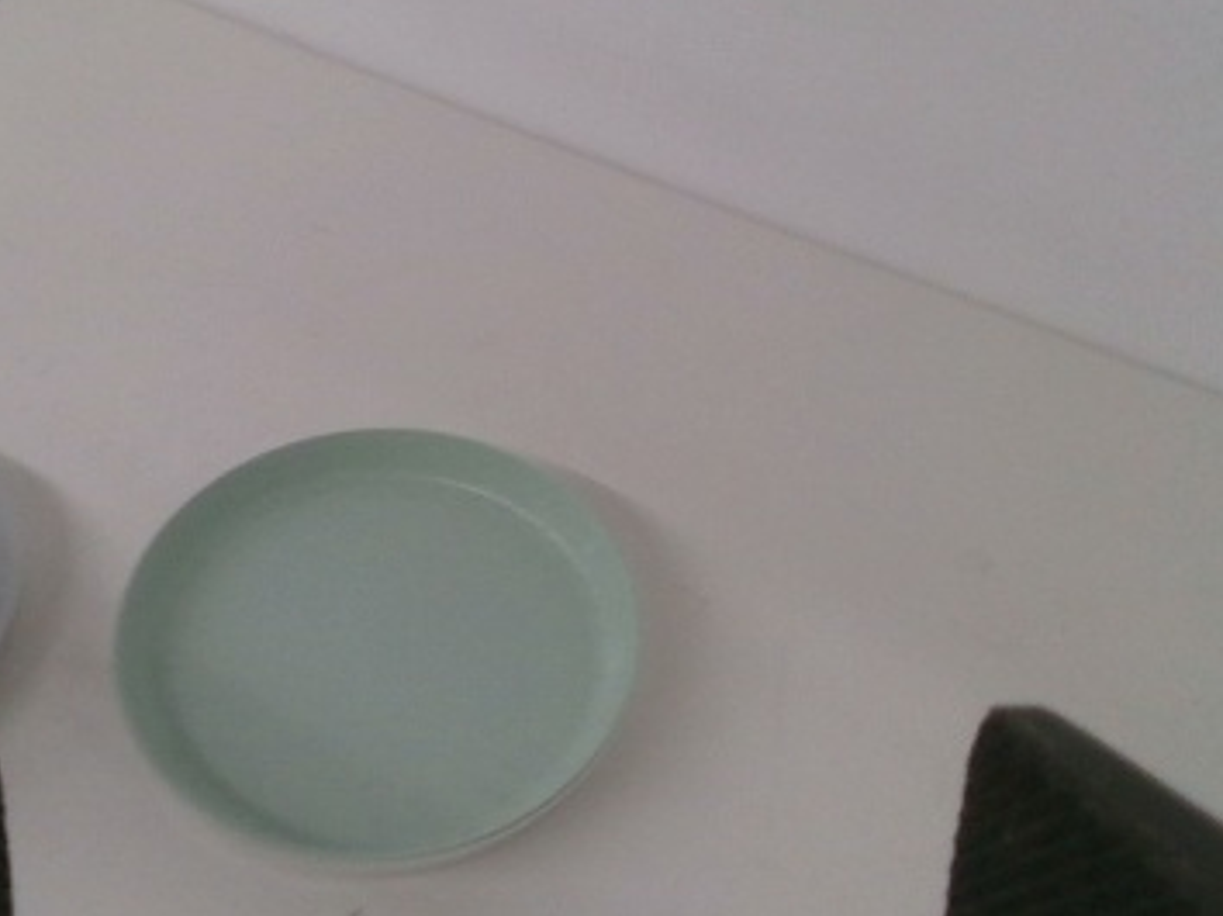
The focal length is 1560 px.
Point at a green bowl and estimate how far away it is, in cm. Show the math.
Position in the image: (381, 613)
Edges: (133, 584), (619, 705)
Size in pixels = sqrt((619 - 133)^2 + (705 - 584)^2) = 501 px
True size ≈ 17.9 cm
Depth = focal length * true size / size in pixels = 1560 * 17.9 / 501 = 55.7 cm
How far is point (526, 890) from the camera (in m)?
0.498
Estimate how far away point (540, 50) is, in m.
0.746
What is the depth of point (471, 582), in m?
0.578
